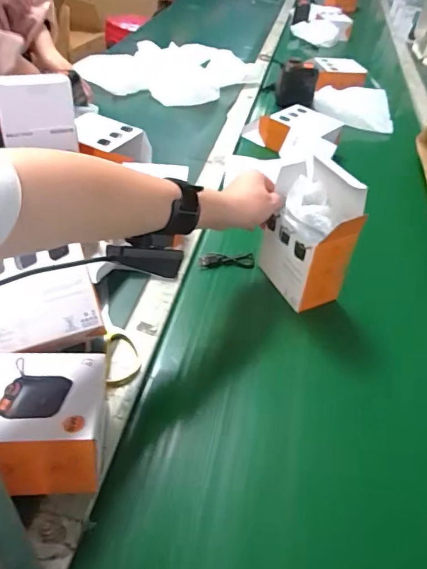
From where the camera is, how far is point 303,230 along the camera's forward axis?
1.660 feet

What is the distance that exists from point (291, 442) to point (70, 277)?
0.343 meters

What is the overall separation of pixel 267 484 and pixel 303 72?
90.6 cm

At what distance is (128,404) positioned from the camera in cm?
44.1

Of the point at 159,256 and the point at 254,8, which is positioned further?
the point at 254,8

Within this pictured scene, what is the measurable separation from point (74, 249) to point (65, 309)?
0.197 feet

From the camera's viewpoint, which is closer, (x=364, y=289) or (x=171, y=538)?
(x=171, y=538)

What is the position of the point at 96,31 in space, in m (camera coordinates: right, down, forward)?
(-0.586, -1.264, 2.216)

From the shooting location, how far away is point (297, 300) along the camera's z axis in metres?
0.556

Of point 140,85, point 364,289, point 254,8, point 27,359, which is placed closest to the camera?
point 27,359

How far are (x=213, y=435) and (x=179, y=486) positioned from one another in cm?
7.3

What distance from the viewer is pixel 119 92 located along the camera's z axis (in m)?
1.015

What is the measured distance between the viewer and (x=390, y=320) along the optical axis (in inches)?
22.54

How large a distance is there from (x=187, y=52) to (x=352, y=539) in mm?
1177

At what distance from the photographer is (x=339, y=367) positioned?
0.568 metres

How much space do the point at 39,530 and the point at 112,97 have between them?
90.4cm

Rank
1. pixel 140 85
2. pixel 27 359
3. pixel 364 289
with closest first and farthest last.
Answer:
pixel 27 359, pixel 364 289, pixel 140 85

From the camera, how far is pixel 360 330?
1.877 feet

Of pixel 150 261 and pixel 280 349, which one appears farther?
pixel 280 349

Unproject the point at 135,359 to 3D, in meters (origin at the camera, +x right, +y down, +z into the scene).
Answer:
(-0.085, 0.082, 0.483)

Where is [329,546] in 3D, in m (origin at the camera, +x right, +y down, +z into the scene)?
(0.132, 0.298, 0.505)

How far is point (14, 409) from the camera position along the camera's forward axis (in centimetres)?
34.1

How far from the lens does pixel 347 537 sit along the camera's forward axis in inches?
20.01
